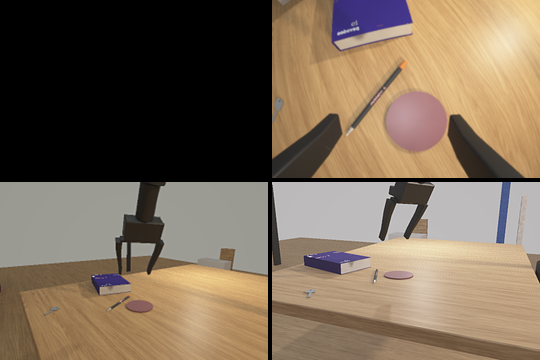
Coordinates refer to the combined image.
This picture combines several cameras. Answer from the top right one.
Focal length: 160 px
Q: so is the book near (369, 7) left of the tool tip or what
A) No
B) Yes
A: B
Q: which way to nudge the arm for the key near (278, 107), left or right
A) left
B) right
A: A
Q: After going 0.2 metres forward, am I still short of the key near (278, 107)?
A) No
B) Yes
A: A
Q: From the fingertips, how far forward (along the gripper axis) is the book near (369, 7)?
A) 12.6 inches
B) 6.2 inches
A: B
